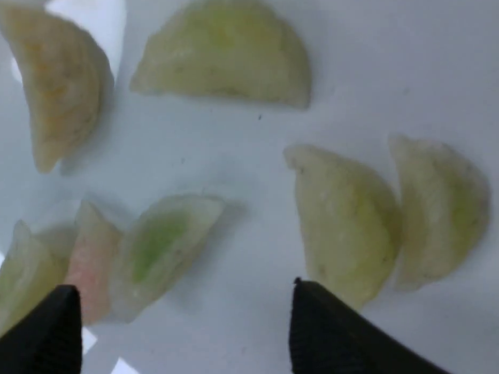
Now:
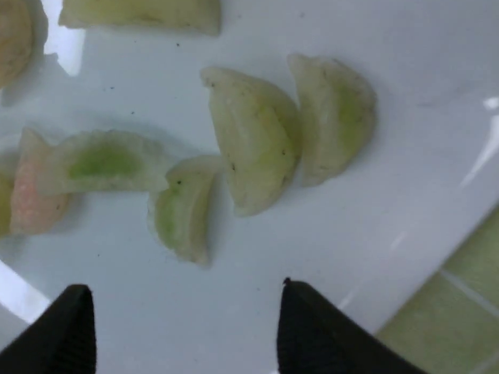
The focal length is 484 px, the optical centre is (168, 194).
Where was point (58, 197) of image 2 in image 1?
[114, 282]
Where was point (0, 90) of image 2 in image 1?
[61, 159]
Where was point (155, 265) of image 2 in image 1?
[220, 362]
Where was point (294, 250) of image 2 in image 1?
hidden
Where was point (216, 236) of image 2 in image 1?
hidden
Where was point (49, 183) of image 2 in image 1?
[106, 265]
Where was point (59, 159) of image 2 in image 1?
[118, 239]
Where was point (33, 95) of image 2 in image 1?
[94, 168]
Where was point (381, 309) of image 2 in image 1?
out of view
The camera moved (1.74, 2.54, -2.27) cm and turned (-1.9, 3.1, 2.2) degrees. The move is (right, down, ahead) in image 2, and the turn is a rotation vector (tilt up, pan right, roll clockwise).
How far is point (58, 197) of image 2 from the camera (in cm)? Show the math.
Match in image 1: (114, 282)
Lens distortion: small
Corrected for the turn = (114, 282) rotated by (1.9, -3.1, -2.2) degrees = (91, 269)
Shift in y = 269 − 197 = 72 px
Pixels from centre = 269 − 194 = 75 px
Depth = (focal length × move down − pixels from centre × move ahead) / shift = (484 × 2.54 − 75 × (-2.27)) / 72 = (1229.36 − (-170.25)) / 72 = 1399.61 / 72 = 19.4 cm
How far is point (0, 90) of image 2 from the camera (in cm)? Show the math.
Match in image 1: (61, 159)
Lens distortion: small
Corrected for the turn = (61, 159) rotated by (1.9, -3.1, -2.2) degrees = (31, 147)
Shift in y = 147 − 90 = 57 px
Pixels from centre = 147 − 194 = -47 px
Depth = (focal length × move down − pixels from centre × move ahead) / shift = (484 × 2.54 − (-47) × (-2.27)) / 57 = (1229.36 − 106.69) / 57 = 1122.67 / 57 = 19.7 cm
